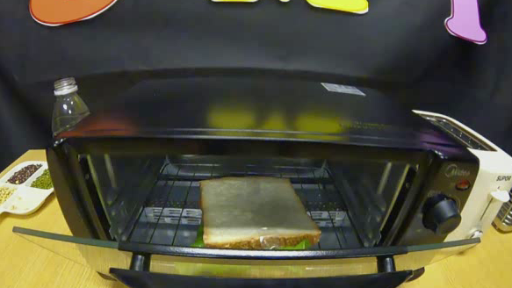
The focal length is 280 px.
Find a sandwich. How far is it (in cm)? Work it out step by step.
Pixel: (256, 214)
Opposite edges: (202, 212), (306, 212)
Apparent size = 306 − 202 = 104 px
Actual size ≈ 9.8 cm
Depth = focal length × actual size ÷ apparent size = 280 × 9.8 ÷ 104 = 26.4 cm
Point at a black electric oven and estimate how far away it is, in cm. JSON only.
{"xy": [251, 153], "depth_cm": 16.0}
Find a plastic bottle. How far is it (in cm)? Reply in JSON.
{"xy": [68, 104], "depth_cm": 27.7}
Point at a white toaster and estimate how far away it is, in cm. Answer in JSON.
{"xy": [484, 180], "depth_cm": 23.0}
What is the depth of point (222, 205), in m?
0.27
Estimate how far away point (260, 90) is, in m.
0.26
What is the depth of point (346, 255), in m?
0.12
